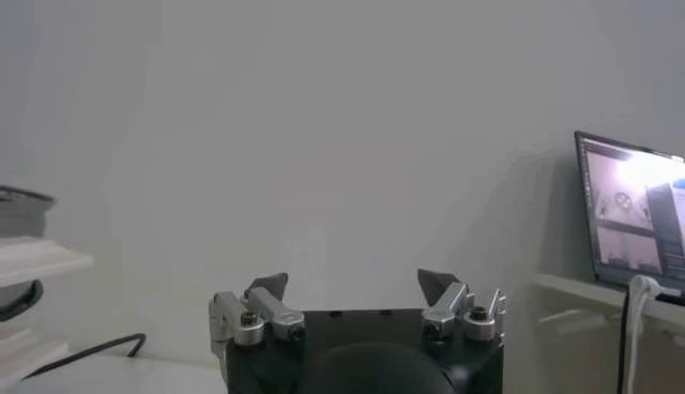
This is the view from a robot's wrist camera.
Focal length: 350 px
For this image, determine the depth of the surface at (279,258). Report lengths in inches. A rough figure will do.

Around 22 in.

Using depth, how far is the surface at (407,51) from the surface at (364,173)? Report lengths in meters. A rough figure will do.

Around 0.22 m.

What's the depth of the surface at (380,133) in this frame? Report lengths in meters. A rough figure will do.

Around 0.58 m.

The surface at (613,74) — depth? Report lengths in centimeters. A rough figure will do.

Around 68 cm.

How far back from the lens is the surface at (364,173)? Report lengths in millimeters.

Around 579 mm.

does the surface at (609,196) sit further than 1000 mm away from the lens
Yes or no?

No.

